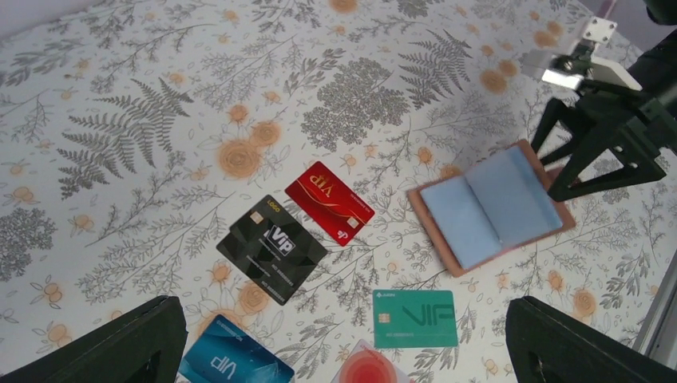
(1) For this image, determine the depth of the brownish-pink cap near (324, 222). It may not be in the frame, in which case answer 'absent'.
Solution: absent
(2) What's the depth to the black rectangular card near (271, 249)? It may not be in the frame, in which case answer 'absent'.
Solution: 33.6 centimeters
(3) Distance, the spot at pixel (31, 247) to the red rectangular card near (329, 203)? It may not be in the frame, in which case answer 'absent'.
Solution: 26.8 centimeters
(4) distance from camera to the spot at pixel (251, 320)?
Solution: 31.1 centimeters
(5) Locate a teal-green rectangular card with one point. It may not be in the frame, in which case answer 'absent'.
Solution: (415, 318)
(6) Distance of the spot at pixel (515, 227) relative to the blue rectangular card near (235, 360)? It may not be in the frame, in which case answer 'absent'.
Solution: 29.8 centimeters
